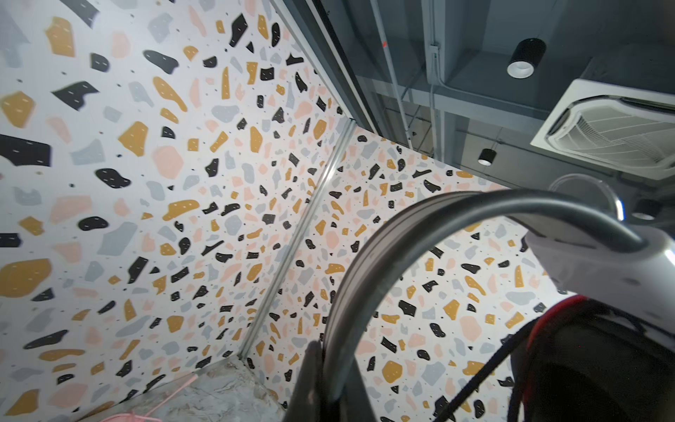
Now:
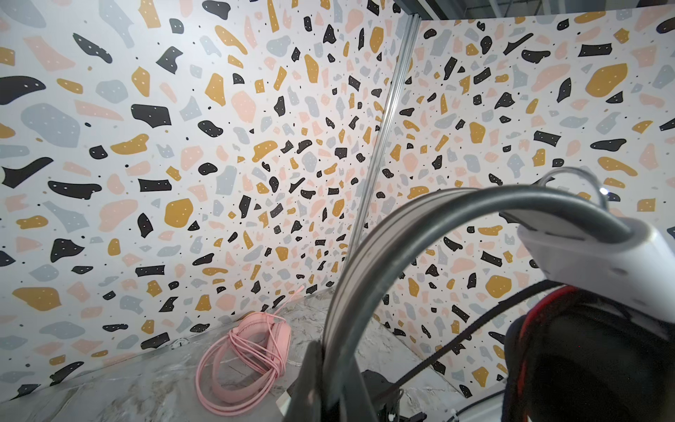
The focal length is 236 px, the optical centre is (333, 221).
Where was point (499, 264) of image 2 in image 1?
[394, 350]
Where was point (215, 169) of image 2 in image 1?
[105, 224]
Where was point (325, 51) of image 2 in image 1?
[272, 127]
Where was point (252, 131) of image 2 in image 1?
[171, 187]
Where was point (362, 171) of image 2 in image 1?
[286, 237]
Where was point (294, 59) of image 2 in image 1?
[239, 128]
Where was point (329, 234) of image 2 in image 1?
[239, 299]
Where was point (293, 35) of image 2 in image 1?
[242, 107]
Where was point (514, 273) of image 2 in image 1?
[405, 361]
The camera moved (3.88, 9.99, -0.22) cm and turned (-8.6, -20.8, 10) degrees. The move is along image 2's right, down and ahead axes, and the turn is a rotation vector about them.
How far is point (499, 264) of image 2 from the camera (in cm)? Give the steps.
Match in image 1: (394, 350)
Lens distortion: small, but non-square pixels can throw off triangulation
Estimated depth ≈ 66.5 cm
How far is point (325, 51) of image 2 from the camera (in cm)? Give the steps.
Match in image 1: (272, 127)
Lens distortion: small, but non-square pixels can throw off triangulation
Estimated depth ≈ 61.7 cm
